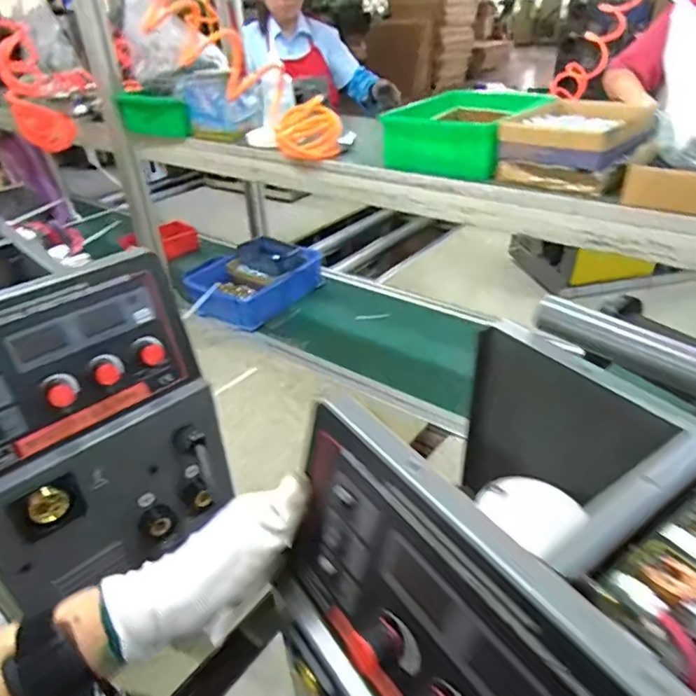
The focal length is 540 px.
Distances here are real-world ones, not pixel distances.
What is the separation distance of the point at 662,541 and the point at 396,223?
1.73 meters

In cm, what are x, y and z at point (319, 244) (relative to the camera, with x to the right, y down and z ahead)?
(-9.5, -34.7, 179.8)

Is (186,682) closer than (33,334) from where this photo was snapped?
No

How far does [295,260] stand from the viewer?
1335 millimetres

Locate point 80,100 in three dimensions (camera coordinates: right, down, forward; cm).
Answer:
(-67.7, -62.7, 136.6)

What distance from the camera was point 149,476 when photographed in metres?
0.57

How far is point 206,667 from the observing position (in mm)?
611

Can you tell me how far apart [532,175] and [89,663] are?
66.9 centimetres

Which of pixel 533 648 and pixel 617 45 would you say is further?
pixel 617 45

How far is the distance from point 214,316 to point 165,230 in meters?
0.56

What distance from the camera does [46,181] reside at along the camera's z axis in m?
1.93

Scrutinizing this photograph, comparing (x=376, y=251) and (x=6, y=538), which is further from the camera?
(x=376, y=251)

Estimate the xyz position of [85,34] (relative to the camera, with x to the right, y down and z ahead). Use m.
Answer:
(-0.452, -0.539, 0.927)

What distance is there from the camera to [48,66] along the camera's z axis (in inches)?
65.58

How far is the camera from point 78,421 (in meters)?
0.51

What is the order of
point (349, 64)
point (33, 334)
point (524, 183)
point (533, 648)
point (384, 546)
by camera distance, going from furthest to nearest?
point (349, 64) → point (524, 183) → point (33, 334) → point (384, 546) → point (533, 648)

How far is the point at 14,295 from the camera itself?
461mm

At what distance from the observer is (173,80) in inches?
39.16

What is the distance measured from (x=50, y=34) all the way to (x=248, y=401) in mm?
1571

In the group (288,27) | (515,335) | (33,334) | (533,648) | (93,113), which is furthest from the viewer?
(288,27)

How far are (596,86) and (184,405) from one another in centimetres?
145.9

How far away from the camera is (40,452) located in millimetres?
490

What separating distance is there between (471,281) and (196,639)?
109.5 cm
